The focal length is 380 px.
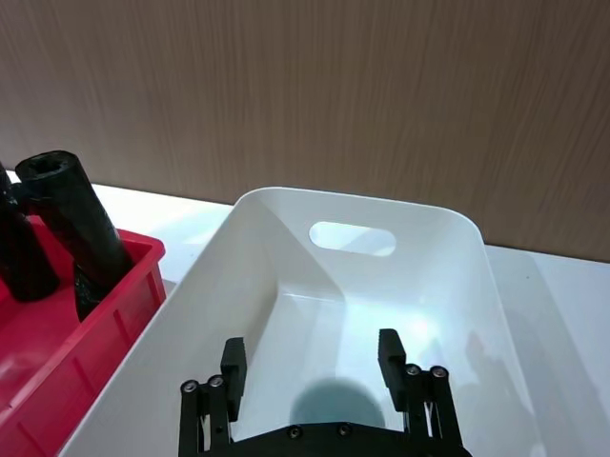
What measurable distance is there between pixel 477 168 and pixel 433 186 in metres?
0.051

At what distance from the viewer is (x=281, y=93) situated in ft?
1.396

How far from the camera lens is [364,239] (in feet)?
1.533

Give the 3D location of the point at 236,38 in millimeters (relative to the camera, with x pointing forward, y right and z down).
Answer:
(403, -72, -206)

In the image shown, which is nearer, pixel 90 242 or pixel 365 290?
pixel 90 242

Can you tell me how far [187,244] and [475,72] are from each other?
0.368 m

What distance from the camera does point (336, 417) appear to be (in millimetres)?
287

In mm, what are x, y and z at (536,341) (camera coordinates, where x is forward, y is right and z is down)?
(356, 223, 108)

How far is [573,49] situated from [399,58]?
15.1 centimetres

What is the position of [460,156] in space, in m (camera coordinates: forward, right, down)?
(0.414, 0.175, -0.080)

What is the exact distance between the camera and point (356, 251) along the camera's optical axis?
0.351 meters

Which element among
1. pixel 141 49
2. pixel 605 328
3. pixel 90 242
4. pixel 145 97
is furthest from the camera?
pixel 145 97

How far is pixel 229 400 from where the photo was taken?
13.9 cm

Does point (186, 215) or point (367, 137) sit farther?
point (186, 215)

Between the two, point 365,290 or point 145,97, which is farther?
point 145,97

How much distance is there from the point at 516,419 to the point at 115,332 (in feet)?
0.929

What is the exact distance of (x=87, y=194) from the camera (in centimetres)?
27.0

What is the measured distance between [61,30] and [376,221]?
1.446ft

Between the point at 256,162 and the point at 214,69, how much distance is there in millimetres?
120

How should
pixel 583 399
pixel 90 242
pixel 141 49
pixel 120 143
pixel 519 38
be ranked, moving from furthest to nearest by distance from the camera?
1. pixel 120 143
2. pixel 141 49
3. pixel 519 38
4. pixel 583 399
5. pixel 90 242

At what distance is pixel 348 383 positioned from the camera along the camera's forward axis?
0.308 m

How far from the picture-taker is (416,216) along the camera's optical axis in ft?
1.046

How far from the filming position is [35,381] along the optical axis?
8.99 inches
